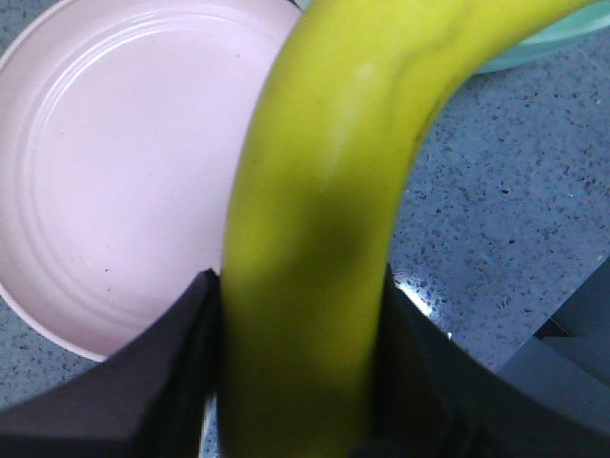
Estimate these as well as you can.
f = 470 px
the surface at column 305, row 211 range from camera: 4 in
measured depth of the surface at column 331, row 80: 4 in
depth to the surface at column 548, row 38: 6 in
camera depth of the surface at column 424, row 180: 10 in
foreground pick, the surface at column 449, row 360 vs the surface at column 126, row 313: the surface at column 449, row 360
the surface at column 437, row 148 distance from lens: 10 in
